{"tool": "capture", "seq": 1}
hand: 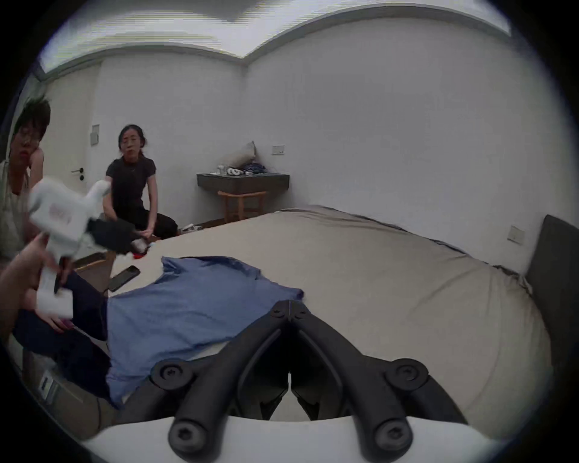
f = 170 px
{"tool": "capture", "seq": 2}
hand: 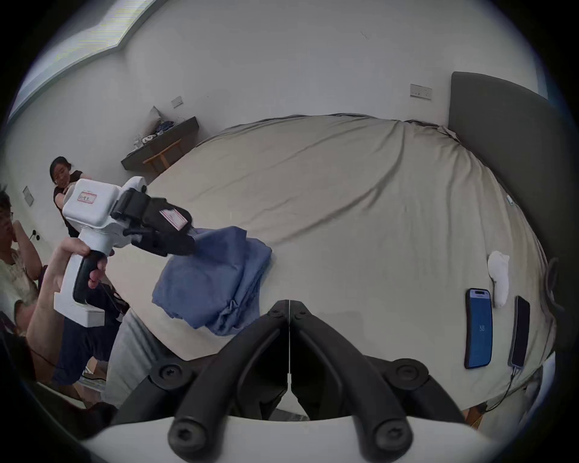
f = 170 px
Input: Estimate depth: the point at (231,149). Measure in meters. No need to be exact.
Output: Somewhere near 0.84 m.
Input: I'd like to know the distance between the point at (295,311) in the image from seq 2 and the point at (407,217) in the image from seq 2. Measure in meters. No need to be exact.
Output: ~0.36 m
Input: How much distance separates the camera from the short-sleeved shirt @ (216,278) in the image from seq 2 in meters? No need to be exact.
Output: 0.25 m, roughly.
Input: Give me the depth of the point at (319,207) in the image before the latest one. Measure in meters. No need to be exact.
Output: Its depth is about 1.43 m.
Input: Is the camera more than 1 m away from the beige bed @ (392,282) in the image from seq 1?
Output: no
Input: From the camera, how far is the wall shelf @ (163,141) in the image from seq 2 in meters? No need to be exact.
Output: It's 1.10 m away.
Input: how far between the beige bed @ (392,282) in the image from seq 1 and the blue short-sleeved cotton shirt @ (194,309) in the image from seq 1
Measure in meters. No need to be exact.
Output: I'd say 0.63 m.
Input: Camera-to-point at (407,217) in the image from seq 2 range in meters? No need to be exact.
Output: Its depth is about 0.33 m.
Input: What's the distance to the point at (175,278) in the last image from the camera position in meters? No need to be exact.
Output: Somewhere near 0.24 m.
